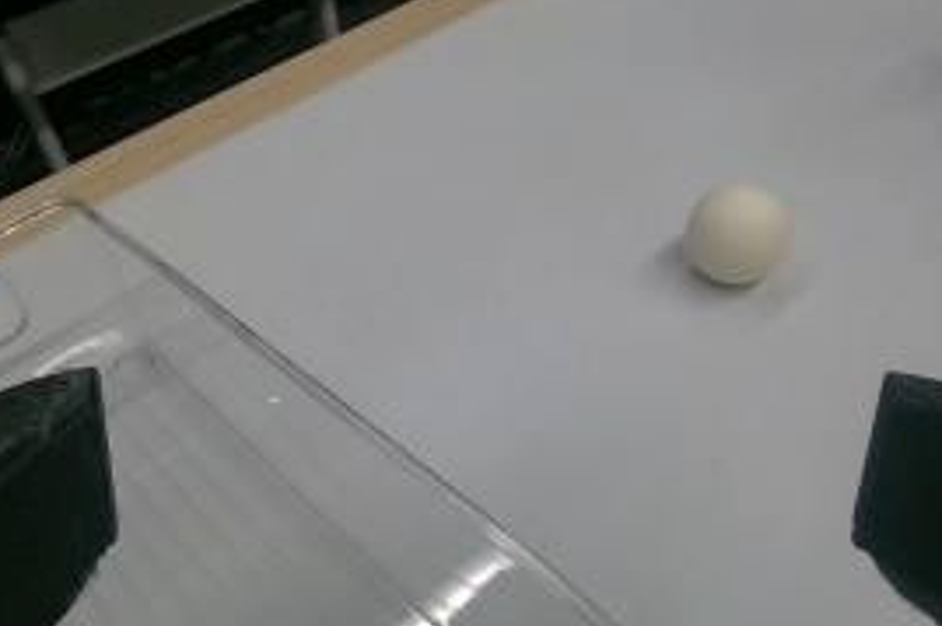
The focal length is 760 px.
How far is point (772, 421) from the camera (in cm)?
26.9
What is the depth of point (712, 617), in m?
0.223
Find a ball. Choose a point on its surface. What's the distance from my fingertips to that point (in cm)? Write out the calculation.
Where the fingertips would meet: pixel (481, 397), depth ~ 11.4 cm
Ball: pixel (733, 239), depth ~ 29.2 cm
Forward = object depth - fingertip depth = 29.2 - 11.4 = 17.8 cm
Right of the fingertips ~ 11.2 cm
Down from the fingertips ~ -4.9 cm
Total distance = sqrt(forward**2 + right**2 + down**2) = sqrt(17.8**2 + 11.2**2 + (-4.9)**2) = 21.6 cm
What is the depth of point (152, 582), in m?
0.250
